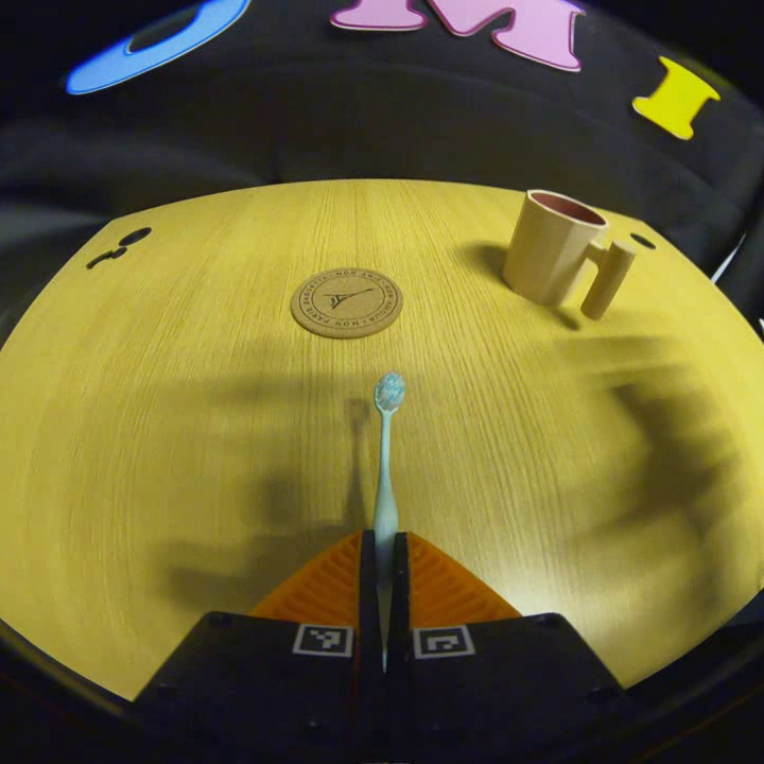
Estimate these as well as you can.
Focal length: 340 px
the round coaster breadth (centimeters)	8.8
distance between the cup at (556, 231) and the round coaster at (349, 300) (centimeters)	17.8
